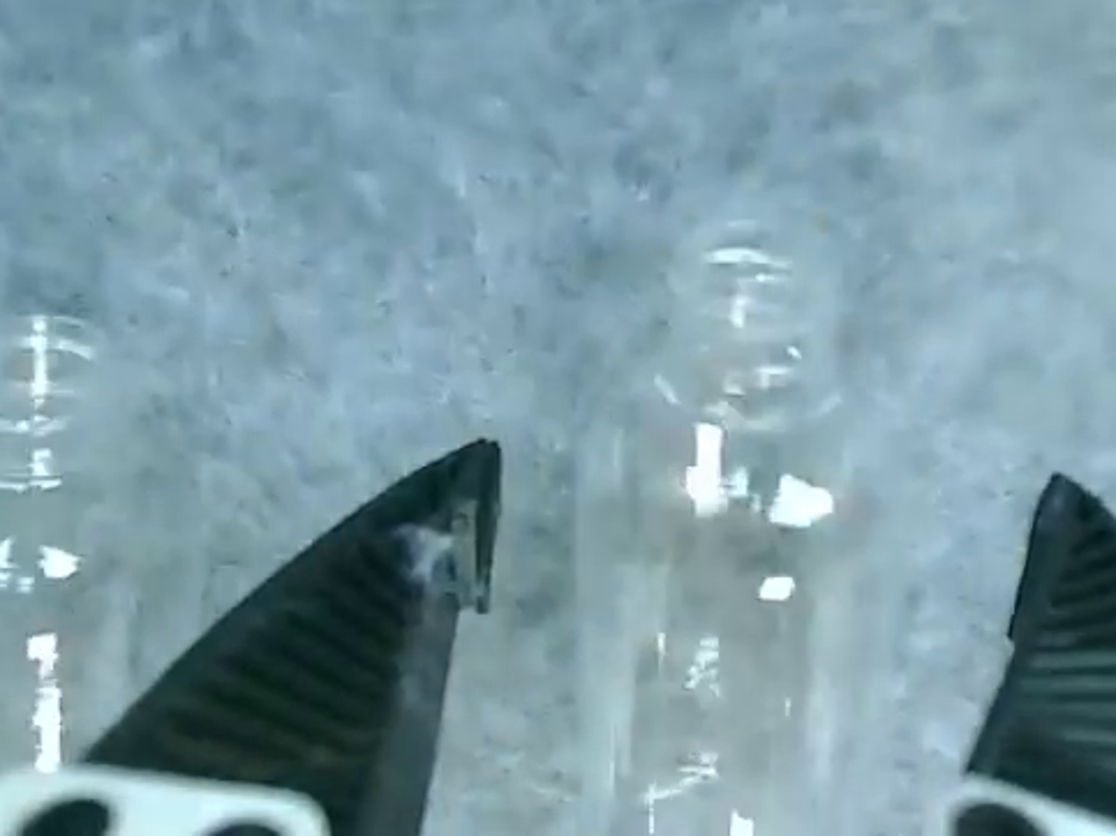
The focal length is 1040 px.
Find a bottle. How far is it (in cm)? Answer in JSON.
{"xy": [733, 610], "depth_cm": 16.4}
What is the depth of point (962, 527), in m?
0.156
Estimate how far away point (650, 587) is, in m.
0.163
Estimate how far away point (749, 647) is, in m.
0.167
